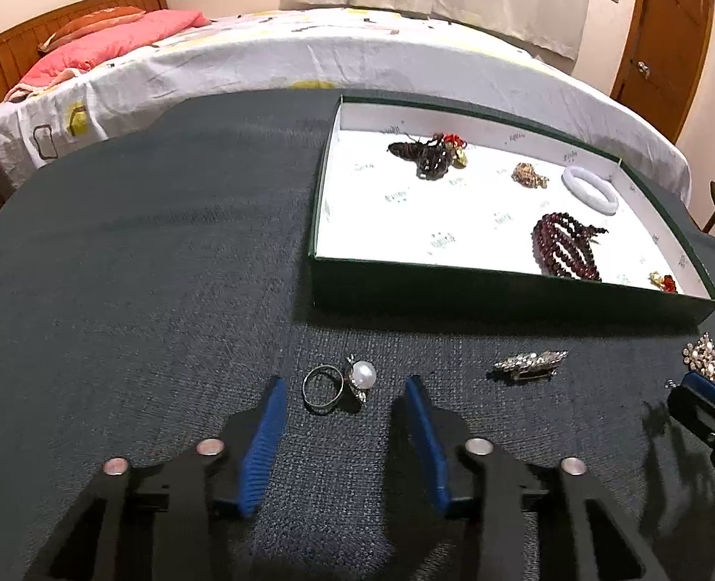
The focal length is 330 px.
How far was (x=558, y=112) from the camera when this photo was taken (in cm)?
42.0

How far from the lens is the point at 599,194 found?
264 mm

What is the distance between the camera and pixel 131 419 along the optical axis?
0.109 meters

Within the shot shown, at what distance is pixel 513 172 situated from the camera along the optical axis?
0.842 feet

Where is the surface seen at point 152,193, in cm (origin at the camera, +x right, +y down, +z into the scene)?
(-15.7, -7.7, 20.9)

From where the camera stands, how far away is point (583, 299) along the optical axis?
13.9 centimetres

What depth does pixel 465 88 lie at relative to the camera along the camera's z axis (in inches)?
16.83

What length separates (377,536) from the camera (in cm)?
9.2

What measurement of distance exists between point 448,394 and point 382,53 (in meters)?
0.502

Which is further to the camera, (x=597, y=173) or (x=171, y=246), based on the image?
(x=597, y=173)

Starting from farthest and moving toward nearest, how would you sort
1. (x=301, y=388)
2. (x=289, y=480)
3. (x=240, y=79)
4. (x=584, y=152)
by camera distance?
1. (x=240, y=79)
2. (x=584, y=152)
3. (x=301, y=388)
4. (x=289, y=480)

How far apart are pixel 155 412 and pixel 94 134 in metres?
0.716

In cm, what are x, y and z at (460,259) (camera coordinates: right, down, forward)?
(5.8, -1.8, 18.0)

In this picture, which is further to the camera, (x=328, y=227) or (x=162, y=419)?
(x=328, y=227)

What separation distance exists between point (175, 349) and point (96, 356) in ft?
0.161

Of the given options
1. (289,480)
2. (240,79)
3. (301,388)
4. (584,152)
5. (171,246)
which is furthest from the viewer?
(240,79)

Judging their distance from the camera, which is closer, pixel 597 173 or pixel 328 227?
pixel 328 227

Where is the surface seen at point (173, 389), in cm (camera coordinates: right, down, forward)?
(-7.9, 4.2, 12.1)

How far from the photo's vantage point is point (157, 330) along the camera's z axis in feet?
0.451

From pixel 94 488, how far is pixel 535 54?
2.203 metres

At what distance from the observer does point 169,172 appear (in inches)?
8.93

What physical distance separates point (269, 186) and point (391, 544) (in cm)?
21.6

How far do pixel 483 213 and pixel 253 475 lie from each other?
206 mm
